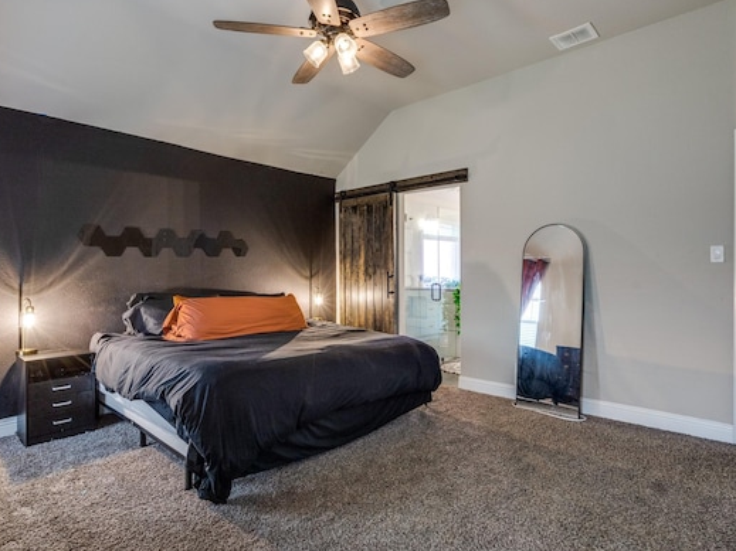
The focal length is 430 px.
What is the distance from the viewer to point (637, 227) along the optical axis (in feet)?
10.1

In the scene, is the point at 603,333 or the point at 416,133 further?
the point at 416,133

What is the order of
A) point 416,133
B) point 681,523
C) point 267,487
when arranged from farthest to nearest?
point 416,133 → point 267,487 → point 681,523

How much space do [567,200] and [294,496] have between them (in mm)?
2941

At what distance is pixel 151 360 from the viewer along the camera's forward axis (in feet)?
8.51

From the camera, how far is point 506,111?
3.81 meters

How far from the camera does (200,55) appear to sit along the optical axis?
11.1ft

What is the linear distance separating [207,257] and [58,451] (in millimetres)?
2044

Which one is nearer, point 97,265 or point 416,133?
point 97,265

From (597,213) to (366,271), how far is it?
251 cm

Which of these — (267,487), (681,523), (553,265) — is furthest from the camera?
(553,265)

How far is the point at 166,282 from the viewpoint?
4.06 meters

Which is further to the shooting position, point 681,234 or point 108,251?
point 108,251

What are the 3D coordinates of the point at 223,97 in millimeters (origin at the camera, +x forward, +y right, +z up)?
(3816, -1248, 1550)

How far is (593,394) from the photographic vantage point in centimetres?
326

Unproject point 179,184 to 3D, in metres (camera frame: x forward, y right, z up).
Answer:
(4.16, -1.77, 0.85)

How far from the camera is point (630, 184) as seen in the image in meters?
3.13

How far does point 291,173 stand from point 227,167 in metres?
0.77

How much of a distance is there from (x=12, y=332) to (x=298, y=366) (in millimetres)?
2339

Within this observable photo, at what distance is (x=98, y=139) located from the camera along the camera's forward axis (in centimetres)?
368

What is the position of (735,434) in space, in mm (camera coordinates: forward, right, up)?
(2650, 2380, -1029)

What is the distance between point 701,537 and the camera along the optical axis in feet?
5.63

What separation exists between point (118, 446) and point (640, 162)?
412cm
